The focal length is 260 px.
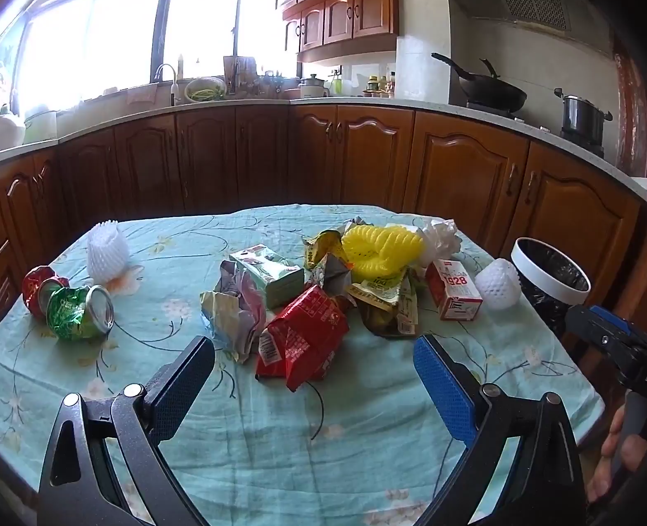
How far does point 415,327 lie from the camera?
246 mm

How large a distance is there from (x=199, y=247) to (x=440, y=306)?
342 millimetres

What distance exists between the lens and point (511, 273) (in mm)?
254

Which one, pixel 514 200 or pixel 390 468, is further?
pixel 514 200

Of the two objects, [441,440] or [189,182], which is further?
[189,182]

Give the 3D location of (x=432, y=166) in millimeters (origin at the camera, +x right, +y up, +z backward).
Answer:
(416, 362, -857)

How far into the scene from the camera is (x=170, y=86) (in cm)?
121.9

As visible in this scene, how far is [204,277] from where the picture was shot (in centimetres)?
29.6

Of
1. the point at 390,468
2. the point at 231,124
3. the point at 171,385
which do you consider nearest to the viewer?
the point at 171,385

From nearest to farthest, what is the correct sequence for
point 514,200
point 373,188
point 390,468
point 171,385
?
point 171,385, point 390,468, point 514,200, point 373,188

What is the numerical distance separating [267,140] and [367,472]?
1.634m

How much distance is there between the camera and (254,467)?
122mm

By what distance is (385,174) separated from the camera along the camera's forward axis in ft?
3.432

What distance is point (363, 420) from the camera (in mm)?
161

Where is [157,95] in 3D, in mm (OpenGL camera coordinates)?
(-1131, 1176, -1203)

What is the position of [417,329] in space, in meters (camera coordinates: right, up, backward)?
(0.097, -0.068, -0.245)

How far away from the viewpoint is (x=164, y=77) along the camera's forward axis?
46.84 inches

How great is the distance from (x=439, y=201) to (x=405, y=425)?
895 mm

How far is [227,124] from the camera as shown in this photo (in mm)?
1237

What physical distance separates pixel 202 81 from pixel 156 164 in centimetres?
80.1

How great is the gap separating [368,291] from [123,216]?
144.2 cm

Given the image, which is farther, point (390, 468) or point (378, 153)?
point (378, 153)

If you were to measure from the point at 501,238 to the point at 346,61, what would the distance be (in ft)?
5.810
